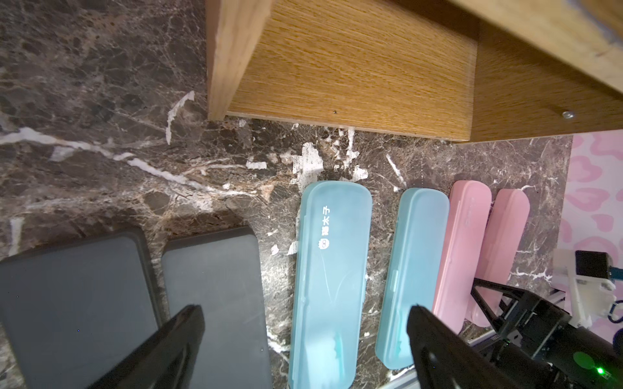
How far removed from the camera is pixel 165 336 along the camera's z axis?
74 millimetres

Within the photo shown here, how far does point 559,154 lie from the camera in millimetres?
441

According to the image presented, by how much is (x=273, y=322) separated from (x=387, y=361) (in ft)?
0.534

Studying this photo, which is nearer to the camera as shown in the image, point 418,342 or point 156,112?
point 418,342

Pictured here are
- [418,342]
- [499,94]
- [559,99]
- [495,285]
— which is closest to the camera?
[418,342]

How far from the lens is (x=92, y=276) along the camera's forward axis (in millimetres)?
132

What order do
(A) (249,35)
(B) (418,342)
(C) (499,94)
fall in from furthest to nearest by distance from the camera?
(C) (499,94) → (B) (418,342) → (A) (249,35)

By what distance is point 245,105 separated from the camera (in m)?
0.163

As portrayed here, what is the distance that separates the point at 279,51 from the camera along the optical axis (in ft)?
0.556

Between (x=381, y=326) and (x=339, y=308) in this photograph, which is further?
(x=381, y=326)

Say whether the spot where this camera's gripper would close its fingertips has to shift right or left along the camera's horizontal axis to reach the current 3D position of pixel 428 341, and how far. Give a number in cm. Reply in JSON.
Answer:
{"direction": "right", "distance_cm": 4.8}

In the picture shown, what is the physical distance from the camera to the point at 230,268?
0.166 meters

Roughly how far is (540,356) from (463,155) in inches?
9.84

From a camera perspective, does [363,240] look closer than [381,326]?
Yes

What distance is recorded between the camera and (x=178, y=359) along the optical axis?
81 mm

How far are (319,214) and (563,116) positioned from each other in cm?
24.8

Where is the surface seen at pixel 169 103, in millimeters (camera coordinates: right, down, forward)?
(-100, -63, 162)

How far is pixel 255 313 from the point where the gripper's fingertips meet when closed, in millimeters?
101

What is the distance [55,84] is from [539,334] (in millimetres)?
512

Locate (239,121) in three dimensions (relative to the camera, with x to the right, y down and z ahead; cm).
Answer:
(-5.4, -5.7, 18.3)

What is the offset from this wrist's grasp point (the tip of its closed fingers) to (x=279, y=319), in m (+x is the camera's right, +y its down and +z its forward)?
(-0.025, 0.068, 0.124)

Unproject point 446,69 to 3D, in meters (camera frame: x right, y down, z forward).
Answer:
(0.164, -0.134, 0.250)

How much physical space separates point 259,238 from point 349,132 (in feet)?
0.445

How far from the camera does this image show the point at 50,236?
0.468ft

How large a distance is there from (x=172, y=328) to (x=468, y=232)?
0.369m

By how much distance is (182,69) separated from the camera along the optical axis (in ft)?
0.533

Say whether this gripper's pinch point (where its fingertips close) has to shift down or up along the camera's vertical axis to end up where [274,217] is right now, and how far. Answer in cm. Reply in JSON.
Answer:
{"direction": "up", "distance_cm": 2.9}
